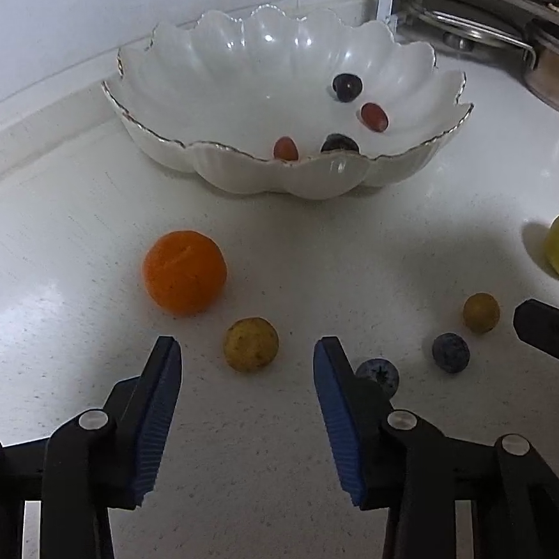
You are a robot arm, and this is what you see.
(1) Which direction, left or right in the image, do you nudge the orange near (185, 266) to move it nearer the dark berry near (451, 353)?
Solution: right
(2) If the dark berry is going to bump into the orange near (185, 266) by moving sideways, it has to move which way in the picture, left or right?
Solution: left
